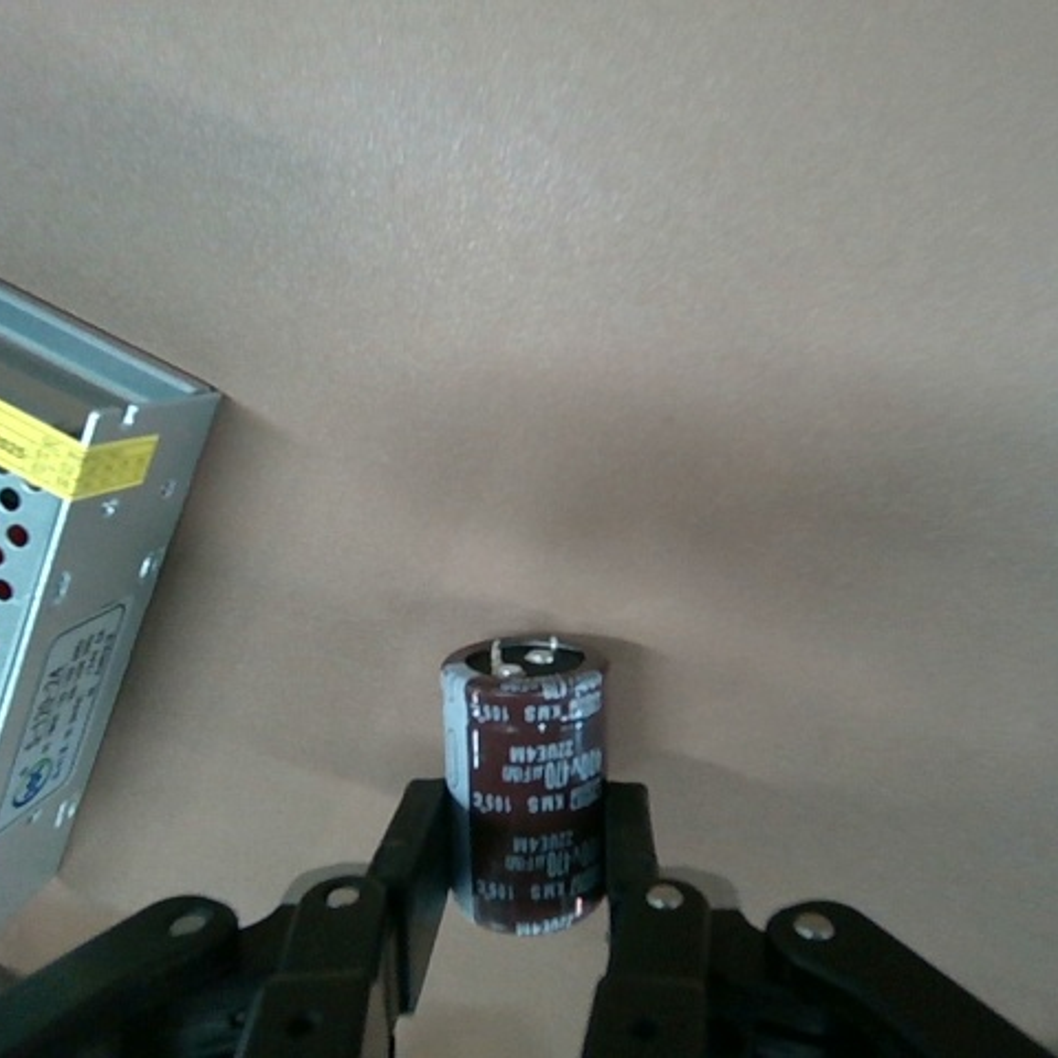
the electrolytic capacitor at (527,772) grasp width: 2.7 centimetres
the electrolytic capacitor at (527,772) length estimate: 5.2 centimetres
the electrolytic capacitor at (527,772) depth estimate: 14.2 centimetres
